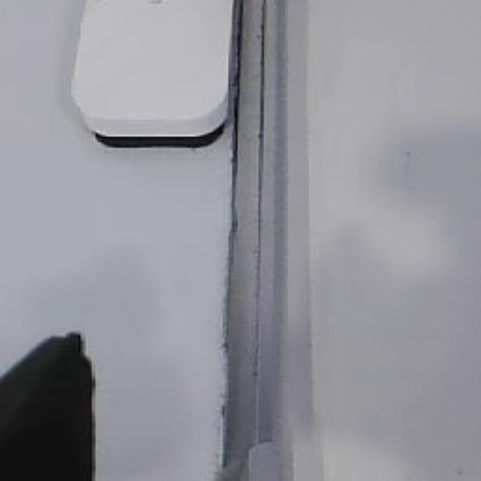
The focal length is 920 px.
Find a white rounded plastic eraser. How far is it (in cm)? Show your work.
Pixel: (156, 30)
Edge pixels: (82, 15), (231, 26)
Size in pixels = √((231 − 82)² + (26 − 15)²) = 149 px
True size ≈ 6.1 cm
Depth = focal length × true size / size in pixels = 920 × 6.1 / 149 = 37.7 cm
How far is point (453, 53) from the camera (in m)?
0.415
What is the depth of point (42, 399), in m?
0.100
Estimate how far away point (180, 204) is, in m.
0.355
